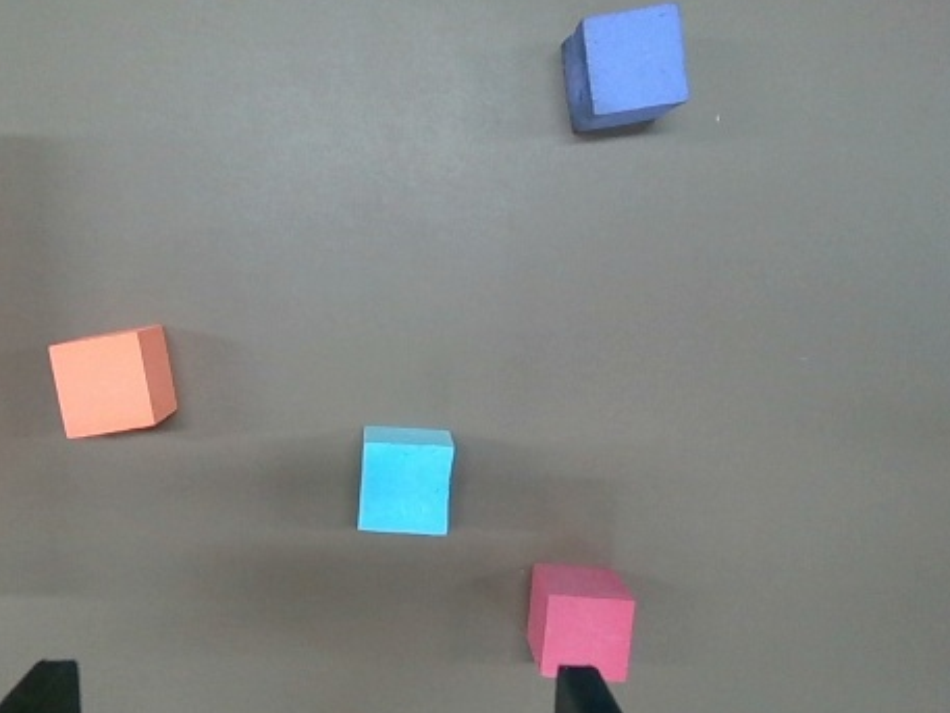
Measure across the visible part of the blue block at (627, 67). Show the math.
Real size ≈ 7.4 cm
Opposite edges: (565, 78), (684, 57)
Apparent size = sqrt((684 - 565)^2 + (78 - 57)^2) = 121 px
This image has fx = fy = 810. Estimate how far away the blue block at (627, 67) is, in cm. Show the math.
Depth = focal length * real size / apparent size = 810 * 7.4 / 121 = 49.5 cm
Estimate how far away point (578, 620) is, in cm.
53.2
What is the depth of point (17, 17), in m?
0.55
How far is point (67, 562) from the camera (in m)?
0.60
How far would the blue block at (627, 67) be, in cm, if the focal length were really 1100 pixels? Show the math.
Depth = focal length * real size / apparent size = 1100 * 7.4 / 121 = 67.3 cm
